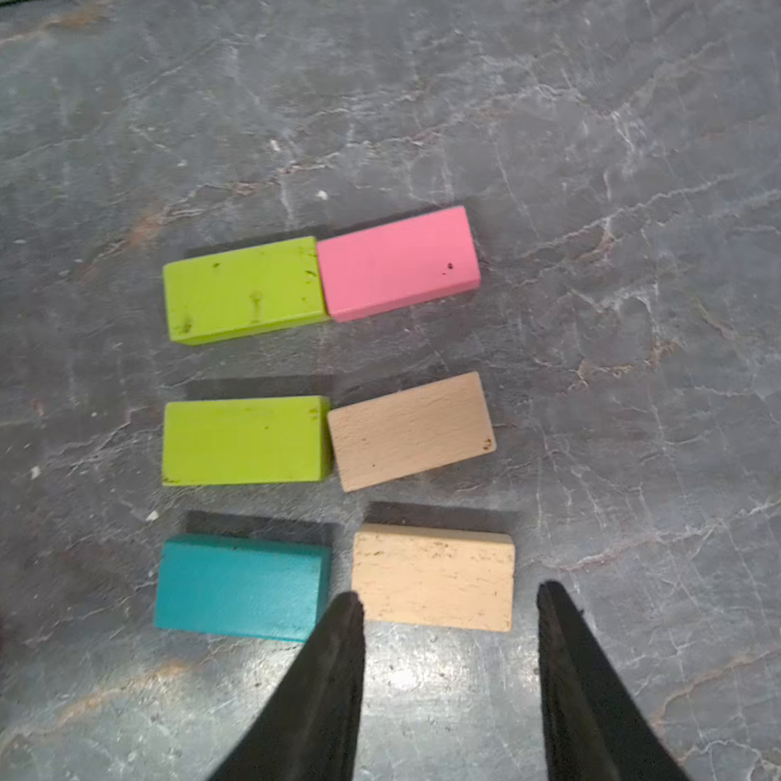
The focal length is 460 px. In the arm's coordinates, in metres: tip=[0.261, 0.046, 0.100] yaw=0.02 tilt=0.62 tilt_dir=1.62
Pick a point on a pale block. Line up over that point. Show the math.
Pale block: at (433, 575)
Spot straight below the gripper: (454, 547)
Error right in the picture ≈ -0.007 m
Error up in the picture ≈ -0.010 m
Picture right, in the arm's axes = (cos(yaw), sin(yaw)) = (cos(0.02), sin(0.02)) = (1.000, 0.020)
Picture up, in the arm's axes = (-sin(yaw), cos(yaw)) = (-0.020, 1.000)
Move = error right × picture right + error up × picture up = -0.007 × (1.000, 0.020) + (-0.010) × (-0.020, 1.000) = (-0.007, -0.010) m
Goal = tip + move = (0.261, 0.046) + (-0.007, -0.010) = (0.254, 0.036) m
Distance to move = √((-0.007)² + (-0.010)²) = 0.012 m
Already lined up (within 0.02 m)? 0.012 < 0.02, so yes
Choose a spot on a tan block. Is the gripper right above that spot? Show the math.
Tan block: at (413, 430)
Spot straight below the gripper: (454, 547)
Error right in the picture ≈ -0.016 m
Error up in the picture ≈ 0.040 m
Picture right, in the arm's axes = (cos(yaw), sin(yaw)) = (cos(0.02), sin(0.02)) = (1.000, 0.020)
Picture up, in the arm's axes = (-sin(yaw), cos(yaw)) = (-0.020, 1.000)
Move = error right × picture right + error up × picture up = -0.016 × (1.000, 0.020) + 0.040 × (-0.020, 1.000) = (-0.017, 0.040) m
Goal = tip + move = (0.261, 0.046) + (-0.017, 0.040) = (0.244, 0.086) m
Distance to move = √((-0.017)² + 0.040²) = 0.043 m
Lined up (within 0.02 m)? 0.043 ≥ 0.02, so no
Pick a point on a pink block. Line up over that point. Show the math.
Pink block: at (398, 263)
Spot straight below the gripper: (454, 547)
Error right in the picture ≈ -0.022 m
Error up in the picture ≈ 0.099 m
Picture right, in the arm's axes = (cos(yaw), sin(yaw)) = (cos(0.02), sin(0.02)) = (1.000, 0.020)
Picture up, in the arm's axes = (-sin(yaw), cos(yaw)) = (-0.020, 1.000)
Move = error right × picture right + error up × picture up = -0.022 × (1.000, 0.020) + 0.099 × (-0.020, 1.000) = (-0.024, 0.099) m
Goal = tip + move = (0.261, 0.046) + (-0.024, 0.099) = (0.237, 0.145) m
Distance to move = √((-0.024)² + 0.099²) = 0.102 m
Already lined up (within 0.02 m)? 0.102 ≥ 0.02, so no
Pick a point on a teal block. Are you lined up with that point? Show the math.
Teal block: at (240, 588)
Spot straight below the gripper: (454, 547)
Error right in the picture ≈ -0.079 m
Error up in the picture ≈ -0.014 m
Picture right, in the arm's axes = (cos(yaw), sin(yaw)) = (cos(0.02), sin(0.02)) = (1.000, 0.020)
Picture up, in the arm's axes = (-sin(yaw), cos(yaw)) = (-0.020, 1.000)
Move = error right × picture right + error up × picture up = -0.079 × (1.000, 0.020) + (-0.014) × (-0.020, 1.000) = (-0.079, -0.016) m
Goal = tip + move = (0.261, 0.046) + (-0.079, -0.016) = (0.182, 0.030) m
Distance to move = √((-0.079)² + (-0.016)²) = 0.081 m
Lined up (within 0.02 m)? 0.081 ≥ 0.02, so no
